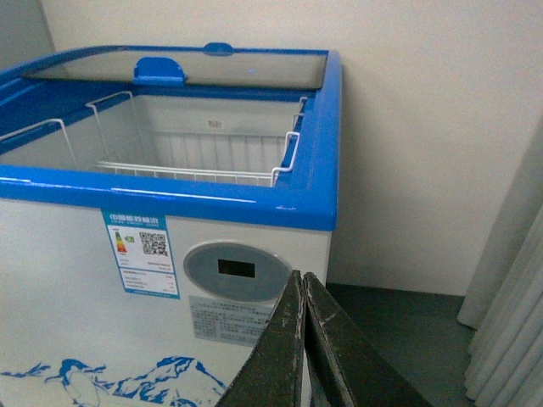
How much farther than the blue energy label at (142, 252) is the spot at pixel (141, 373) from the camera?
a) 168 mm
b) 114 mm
b) 114 mm

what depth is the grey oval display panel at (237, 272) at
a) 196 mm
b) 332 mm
b) 332 mm

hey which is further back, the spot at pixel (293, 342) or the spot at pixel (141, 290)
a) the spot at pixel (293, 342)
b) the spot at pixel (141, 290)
b) the spot at pixel (141, 290)

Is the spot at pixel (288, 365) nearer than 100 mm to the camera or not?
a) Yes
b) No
a) Yes

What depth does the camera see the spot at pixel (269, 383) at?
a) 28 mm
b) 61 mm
b) 61 mm

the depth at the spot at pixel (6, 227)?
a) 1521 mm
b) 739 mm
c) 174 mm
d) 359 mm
d) 359 mm

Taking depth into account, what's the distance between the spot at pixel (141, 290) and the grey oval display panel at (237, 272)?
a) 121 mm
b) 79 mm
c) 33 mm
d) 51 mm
a) 121 mm

